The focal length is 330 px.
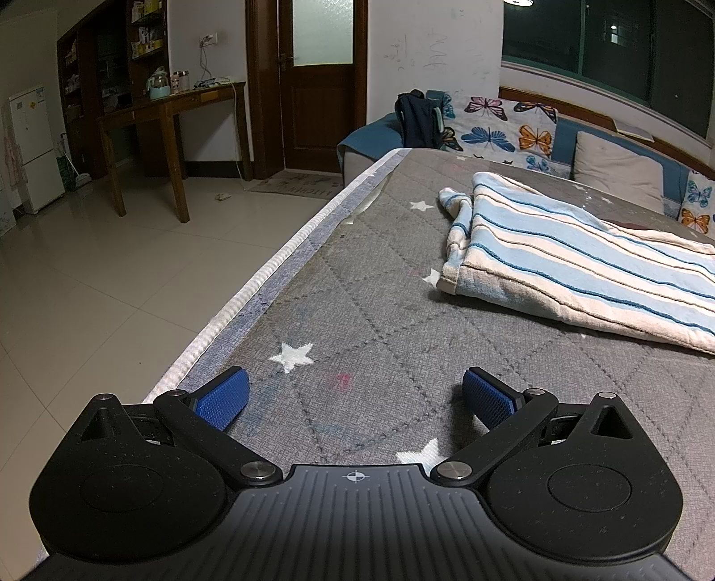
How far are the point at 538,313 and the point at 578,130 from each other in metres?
1.811

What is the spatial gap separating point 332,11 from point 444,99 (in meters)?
1.149

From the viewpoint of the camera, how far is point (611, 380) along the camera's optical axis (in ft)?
0.502

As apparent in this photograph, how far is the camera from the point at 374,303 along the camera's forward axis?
209mm

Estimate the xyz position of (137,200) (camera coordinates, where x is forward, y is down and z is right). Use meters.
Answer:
(2.200, -0.764, -1.751)

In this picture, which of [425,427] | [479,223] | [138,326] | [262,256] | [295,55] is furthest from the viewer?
[295,55]

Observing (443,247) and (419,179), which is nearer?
(443,247)

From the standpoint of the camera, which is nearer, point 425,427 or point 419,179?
point 425,427

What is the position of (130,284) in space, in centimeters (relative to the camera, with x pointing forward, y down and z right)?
(136.3, -5.7, -109.4)

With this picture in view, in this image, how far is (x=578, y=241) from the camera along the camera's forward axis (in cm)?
24.6

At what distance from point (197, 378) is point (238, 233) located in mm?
1681

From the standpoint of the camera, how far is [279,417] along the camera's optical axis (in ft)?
0.473

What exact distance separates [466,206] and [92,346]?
56.74 inches

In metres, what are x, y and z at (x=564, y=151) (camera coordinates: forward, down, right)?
(1.414, -0.765, 1.103)

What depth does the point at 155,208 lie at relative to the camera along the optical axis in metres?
2.046

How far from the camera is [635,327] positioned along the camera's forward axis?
0.567 ft

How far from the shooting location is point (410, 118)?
1142 millimetres

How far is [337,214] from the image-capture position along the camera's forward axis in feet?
1.021

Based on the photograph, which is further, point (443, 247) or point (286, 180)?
point (286, 180)

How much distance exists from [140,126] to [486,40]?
2918 mm

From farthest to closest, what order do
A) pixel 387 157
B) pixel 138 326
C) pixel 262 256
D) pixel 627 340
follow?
pixel 262 256 > pixel 138 326 > pixel 387 157 > pixel 627 340

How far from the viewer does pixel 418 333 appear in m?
0.188

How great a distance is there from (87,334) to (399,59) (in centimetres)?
214.0
